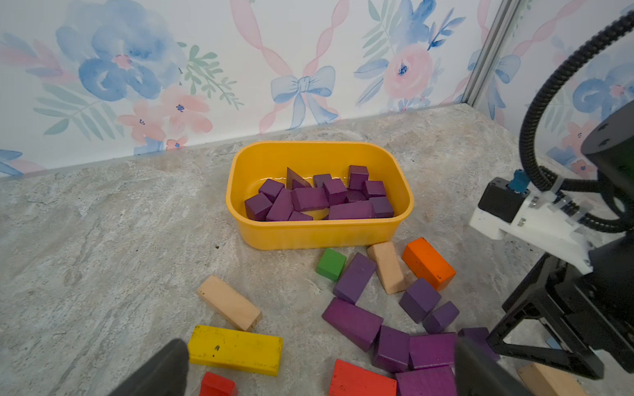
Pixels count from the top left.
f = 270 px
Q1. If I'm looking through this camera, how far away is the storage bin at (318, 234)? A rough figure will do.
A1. Somewhere near 34 cm.

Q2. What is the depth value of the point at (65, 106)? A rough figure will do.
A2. Estimated at 43 cm.

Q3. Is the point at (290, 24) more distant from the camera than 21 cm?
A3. yes

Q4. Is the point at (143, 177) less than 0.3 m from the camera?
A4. no

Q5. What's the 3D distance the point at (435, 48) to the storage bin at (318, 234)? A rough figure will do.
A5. I get 56 cm.

